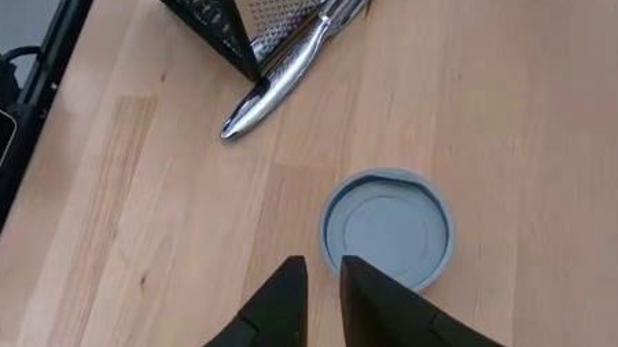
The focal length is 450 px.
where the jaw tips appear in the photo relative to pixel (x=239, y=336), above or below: above
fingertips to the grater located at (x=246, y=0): 7.7 inches
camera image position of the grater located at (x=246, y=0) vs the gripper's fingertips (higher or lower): higher
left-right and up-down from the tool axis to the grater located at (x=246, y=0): left 1.3 inches; up 3.0 inches
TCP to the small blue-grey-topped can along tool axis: 4.3 inches
